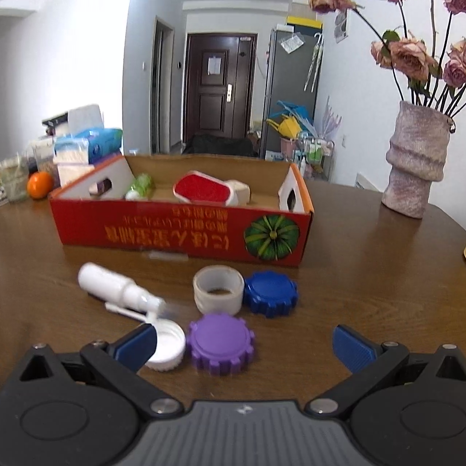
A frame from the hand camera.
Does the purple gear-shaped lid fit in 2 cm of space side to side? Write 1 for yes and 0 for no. 0
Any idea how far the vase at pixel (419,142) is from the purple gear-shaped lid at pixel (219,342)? Approx. 51.1 cm.
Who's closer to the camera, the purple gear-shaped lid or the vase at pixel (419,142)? The purple gear-shaped lid.
